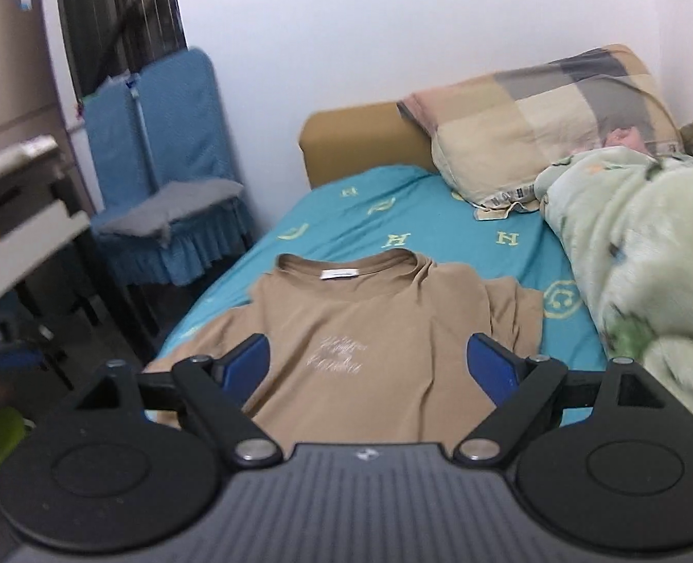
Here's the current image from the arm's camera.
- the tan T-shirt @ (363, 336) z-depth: 18.8 inches.
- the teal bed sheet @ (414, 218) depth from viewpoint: 28.8 inches.
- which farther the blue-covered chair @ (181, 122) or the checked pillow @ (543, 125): The blue-covered chair.
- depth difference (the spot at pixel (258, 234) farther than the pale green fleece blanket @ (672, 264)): 47.4 inches.
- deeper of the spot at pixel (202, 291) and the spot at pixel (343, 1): The spot at pixel (202, 291).
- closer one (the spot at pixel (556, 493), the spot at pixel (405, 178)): The spot at pixel (556, 493).
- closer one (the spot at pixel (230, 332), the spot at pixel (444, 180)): The spot at pixel (230, 332).
